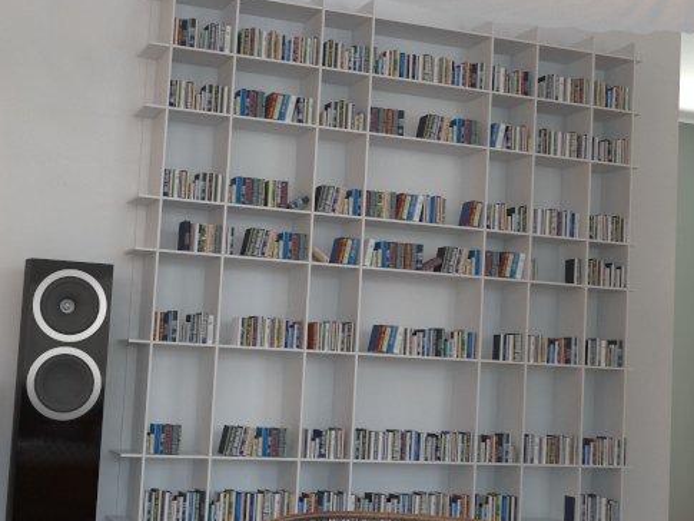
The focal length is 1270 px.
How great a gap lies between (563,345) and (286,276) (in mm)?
1153

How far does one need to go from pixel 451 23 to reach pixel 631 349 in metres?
1.60

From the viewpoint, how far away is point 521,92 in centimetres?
511

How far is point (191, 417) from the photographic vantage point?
475cm

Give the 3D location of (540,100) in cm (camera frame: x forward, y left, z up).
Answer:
(513, -79, 65)

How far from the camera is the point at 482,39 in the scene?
5100 mm

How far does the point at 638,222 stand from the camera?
5.51m

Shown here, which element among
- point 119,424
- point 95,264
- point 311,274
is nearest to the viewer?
point 95,264

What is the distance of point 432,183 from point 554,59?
30.6 inches

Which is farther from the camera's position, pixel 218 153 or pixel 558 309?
pixel 558 309

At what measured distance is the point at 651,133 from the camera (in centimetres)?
557

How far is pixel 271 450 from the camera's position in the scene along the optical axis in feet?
15.2

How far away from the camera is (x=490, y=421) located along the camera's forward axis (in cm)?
519

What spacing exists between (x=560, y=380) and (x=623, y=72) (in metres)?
1.33

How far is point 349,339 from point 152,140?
1050 millimetres

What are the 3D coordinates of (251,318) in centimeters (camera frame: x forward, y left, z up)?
(464, 35, -21)

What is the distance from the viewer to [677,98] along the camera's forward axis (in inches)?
222

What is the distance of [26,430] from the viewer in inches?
166

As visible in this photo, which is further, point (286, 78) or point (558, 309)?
point (558, 309)

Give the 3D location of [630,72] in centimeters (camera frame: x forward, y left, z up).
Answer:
(531, -120, 79)

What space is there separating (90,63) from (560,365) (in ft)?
7.12

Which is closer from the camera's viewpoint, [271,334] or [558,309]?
[271,334]

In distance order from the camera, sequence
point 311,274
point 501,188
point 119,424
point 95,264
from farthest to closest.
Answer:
point 501,188
point 311,274
point 119,424
point 95,264
